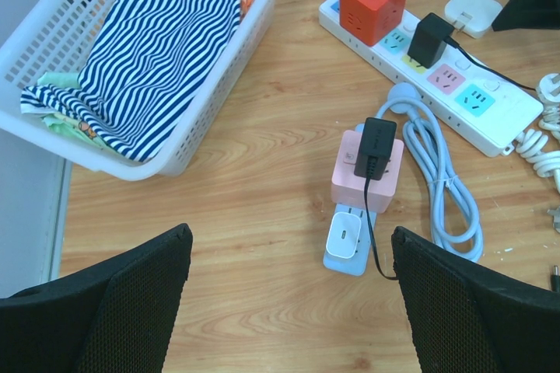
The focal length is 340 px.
Operator: If the gripper's fingertips are the origin and the axes are the camera's (x right, y down, z forward), what are the black rectangular plug adapter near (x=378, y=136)'s coordinates in m?
Robot: (0.071, -0.062, 0.122)
